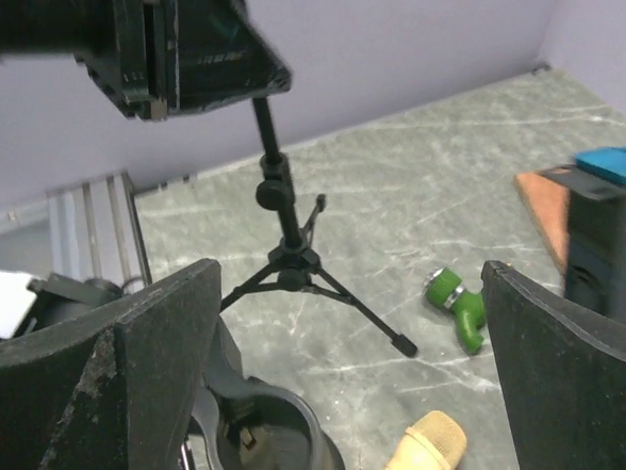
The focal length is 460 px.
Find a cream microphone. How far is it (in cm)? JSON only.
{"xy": [432, 446], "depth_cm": 35.8}
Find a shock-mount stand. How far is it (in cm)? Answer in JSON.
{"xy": [294, 261], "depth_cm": 35.3}
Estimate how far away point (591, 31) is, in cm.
72.1
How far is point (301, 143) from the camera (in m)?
0.660
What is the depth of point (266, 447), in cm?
21.1
